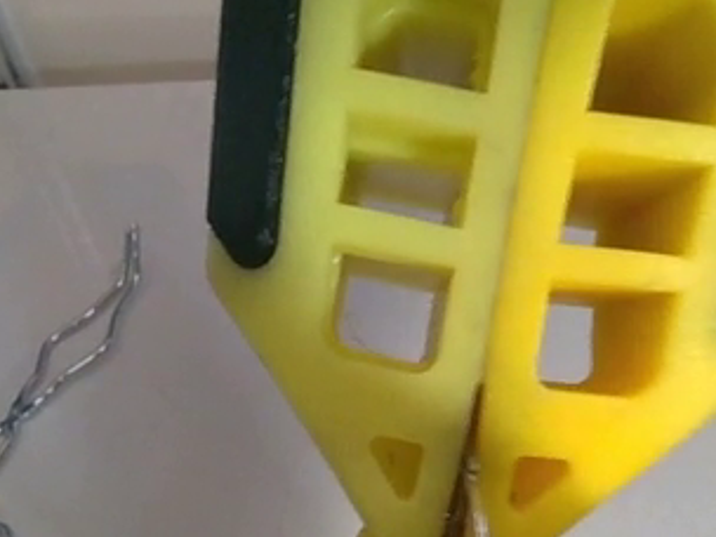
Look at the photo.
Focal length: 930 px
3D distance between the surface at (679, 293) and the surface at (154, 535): 33.3cm
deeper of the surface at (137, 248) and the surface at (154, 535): the surface at (137, 248)
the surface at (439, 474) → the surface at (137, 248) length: 48.9cm
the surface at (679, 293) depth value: 7.5cm
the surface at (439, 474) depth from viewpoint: 8.1cm
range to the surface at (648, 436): 7.9cm
